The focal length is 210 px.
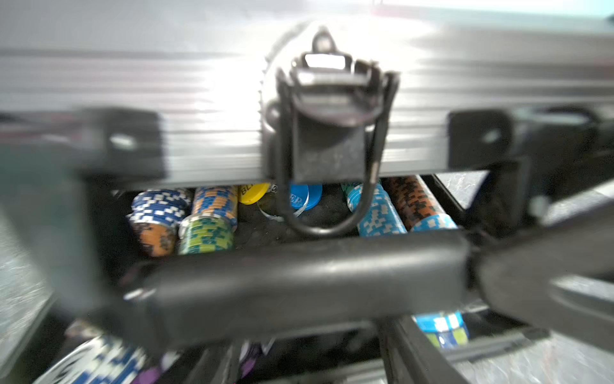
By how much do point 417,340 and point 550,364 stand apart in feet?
0.68

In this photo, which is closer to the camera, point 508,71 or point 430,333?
point 508,71

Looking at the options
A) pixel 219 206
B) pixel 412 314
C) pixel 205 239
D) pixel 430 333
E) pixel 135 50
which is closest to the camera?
pixel 135 50

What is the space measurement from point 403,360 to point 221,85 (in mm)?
95

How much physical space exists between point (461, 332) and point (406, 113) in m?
0.16

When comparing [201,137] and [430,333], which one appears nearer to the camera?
[201,137]

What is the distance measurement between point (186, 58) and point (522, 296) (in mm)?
108

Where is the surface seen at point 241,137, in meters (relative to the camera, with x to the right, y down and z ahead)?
(-0.018, -0.012, 0.056)

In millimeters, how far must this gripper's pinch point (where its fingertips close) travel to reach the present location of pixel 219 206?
134

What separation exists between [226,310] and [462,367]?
202 millimetres

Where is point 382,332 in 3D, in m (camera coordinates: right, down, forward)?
(0.031, 0.057, 0.090)

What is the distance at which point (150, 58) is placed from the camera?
5.0 centimetres

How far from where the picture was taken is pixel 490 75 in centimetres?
6.2

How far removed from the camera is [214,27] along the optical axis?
5.0cm

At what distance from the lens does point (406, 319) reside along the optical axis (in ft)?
0.25

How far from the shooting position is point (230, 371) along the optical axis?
0.267ft

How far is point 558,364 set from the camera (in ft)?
0.56

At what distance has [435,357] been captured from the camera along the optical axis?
0.06 m

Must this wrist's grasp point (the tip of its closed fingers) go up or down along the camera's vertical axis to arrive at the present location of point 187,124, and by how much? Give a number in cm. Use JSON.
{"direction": "up", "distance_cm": 6.5}

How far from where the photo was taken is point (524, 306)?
62 mm

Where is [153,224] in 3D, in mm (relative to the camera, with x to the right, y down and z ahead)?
(-127, 29, 174)

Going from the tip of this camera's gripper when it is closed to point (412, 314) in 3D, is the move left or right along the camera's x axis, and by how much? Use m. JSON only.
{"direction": "right", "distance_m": 0.033}

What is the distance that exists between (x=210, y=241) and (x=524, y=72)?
0.19 m

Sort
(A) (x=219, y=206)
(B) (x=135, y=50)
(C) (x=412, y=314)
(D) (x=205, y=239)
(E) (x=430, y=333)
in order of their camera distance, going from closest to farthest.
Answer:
(B) (x=135, y=50) < (C) (x=412, y=314) < (E) (x=430, y=333) < (D) (x=205, y=239) < (A) (x=219, y=206)

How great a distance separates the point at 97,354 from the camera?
0.12 metres

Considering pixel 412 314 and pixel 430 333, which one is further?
pixel 430 333

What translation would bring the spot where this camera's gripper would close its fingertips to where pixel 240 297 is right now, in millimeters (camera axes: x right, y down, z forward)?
(-19, -22, -37)
